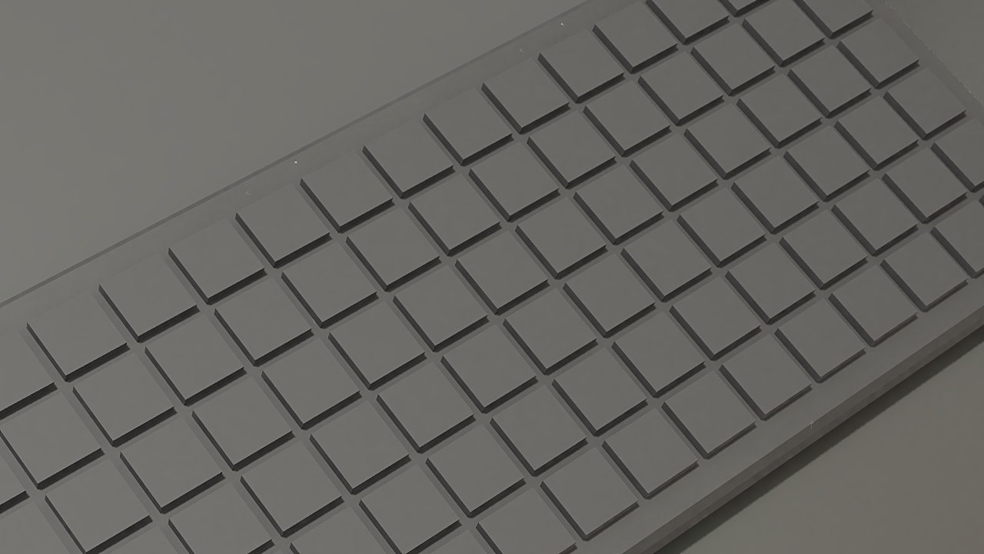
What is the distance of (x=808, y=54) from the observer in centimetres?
55.9

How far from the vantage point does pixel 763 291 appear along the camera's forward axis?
1.682 feet

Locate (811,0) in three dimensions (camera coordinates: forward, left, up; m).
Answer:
(0.565, -0.087, 0.075)

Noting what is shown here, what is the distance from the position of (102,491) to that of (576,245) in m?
0.13

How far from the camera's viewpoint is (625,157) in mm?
528

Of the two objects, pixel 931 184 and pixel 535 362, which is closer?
pixel 535 362

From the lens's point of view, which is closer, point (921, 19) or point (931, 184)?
point (931, 184)

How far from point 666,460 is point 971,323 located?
0.10 meters

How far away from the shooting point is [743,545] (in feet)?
1.62

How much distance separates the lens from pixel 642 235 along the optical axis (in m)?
0.52

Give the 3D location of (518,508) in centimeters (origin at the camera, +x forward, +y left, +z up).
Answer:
(46.8, -0.6, -5.2)

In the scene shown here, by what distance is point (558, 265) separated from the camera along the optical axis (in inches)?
19.84

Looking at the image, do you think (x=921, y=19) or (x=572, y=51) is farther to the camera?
(x=921, y=19)

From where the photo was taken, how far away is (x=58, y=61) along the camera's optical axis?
524mm

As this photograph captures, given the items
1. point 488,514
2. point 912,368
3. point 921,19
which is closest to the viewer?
point 488,514

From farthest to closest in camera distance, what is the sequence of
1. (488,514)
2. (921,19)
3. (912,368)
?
1. (921,19)
2. (912,368)
3. (488,514)

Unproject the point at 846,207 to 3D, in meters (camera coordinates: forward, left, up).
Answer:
(0.531, -0.091, 0.018)

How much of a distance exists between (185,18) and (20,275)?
88 millimetres

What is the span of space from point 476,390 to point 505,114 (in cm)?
8.1

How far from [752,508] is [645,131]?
0.10 m

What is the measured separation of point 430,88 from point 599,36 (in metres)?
0.05

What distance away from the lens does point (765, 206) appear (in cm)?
52.6

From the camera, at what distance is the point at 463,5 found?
561 millimetres
